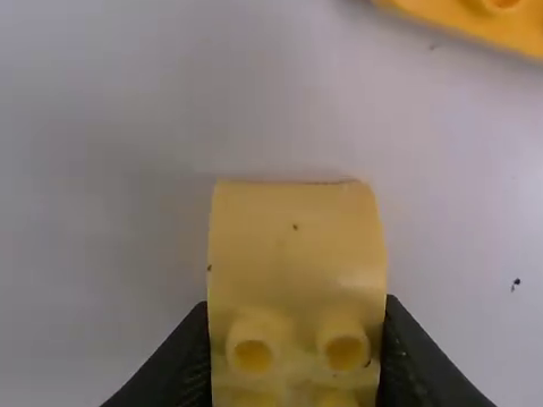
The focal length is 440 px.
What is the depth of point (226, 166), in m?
0.090
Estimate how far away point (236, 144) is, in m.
0.089
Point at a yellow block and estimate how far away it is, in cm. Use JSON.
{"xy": [296, 283], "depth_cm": 7.2}
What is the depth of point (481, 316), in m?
0.108
